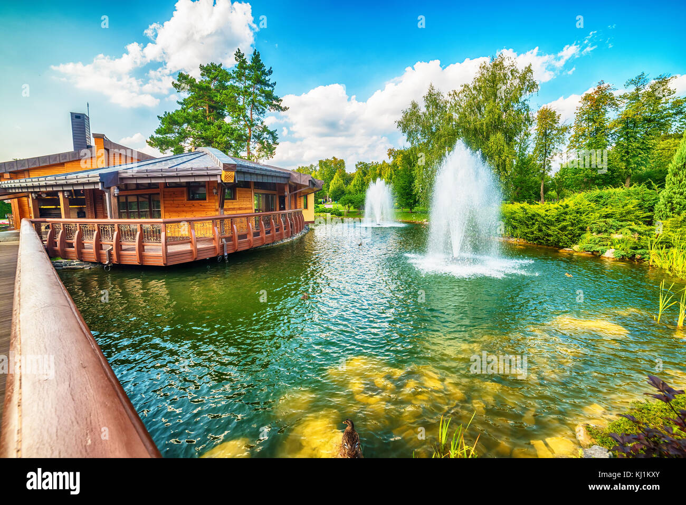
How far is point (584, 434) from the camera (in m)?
3.702
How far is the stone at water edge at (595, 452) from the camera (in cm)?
341.2
